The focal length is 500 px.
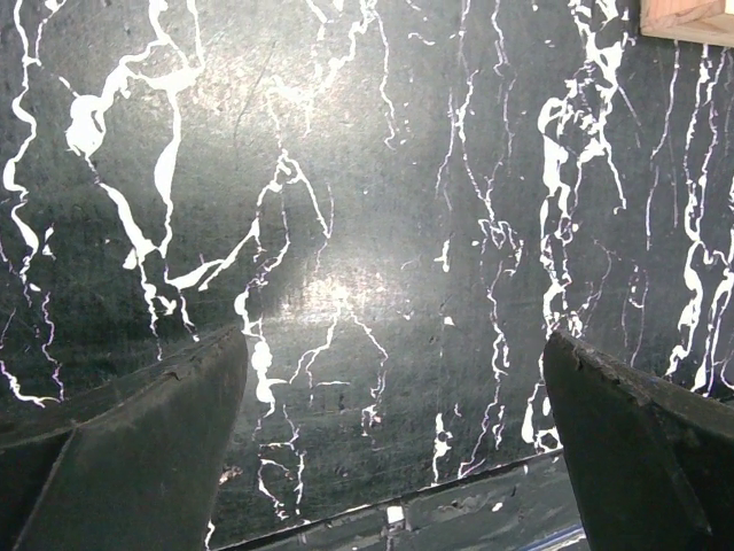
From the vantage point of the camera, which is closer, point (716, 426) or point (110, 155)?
point (716, 426)

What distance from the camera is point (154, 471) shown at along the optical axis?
9.6cm

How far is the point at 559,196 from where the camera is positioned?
0.904 ft

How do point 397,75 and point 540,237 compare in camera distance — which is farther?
point 540,237

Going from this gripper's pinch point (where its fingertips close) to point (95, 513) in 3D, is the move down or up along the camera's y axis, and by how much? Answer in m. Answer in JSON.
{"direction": "down", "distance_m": 0.018}

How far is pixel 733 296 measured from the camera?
37.0cm

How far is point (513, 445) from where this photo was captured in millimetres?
297

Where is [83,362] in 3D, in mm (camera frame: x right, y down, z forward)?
(-107, 33, 194)

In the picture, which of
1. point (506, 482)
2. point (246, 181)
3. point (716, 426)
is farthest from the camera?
point (506, 482)

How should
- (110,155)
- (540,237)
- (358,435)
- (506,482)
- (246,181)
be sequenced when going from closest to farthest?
(110,155)
(246,181)
(358,435)
(540,237)
(506,482)

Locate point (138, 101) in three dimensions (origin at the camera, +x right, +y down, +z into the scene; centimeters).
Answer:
(-8.2, -6.3, 18.5)

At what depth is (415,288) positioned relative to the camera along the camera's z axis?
0.25 meters

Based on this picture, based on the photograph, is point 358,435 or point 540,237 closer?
point 358,435

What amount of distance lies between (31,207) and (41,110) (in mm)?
33

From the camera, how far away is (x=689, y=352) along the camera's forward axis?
35.8 centimetres

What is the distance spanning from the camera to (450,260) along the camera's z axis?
0.25 meters

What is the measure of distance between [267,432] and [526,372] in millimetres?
154

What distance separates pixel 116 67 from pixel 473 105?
15.4cm

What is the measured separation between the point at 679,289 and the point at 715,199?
7.0 centimetres

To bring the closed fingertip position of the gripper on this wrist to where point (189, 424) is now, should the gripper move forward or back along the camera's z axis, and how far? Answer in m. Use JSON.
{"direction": "back", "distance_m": 0.037}

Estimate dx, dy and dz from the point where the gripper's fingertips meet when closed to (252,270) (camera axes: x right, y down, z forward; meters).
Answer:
(-0.056, -0.021, 0.064)

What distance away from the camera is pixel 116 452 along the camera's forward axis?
0.277 feet

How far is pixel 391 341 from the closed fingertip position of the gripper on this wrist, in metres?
0.10

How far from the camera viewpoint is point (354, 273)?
233 millimetres

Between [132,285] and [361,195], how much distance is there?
101mm

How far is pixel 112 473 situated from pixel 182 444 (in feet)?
0.08

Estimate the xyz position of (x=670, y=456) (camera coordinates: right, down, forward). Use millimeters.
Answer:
(49, 29, 76)
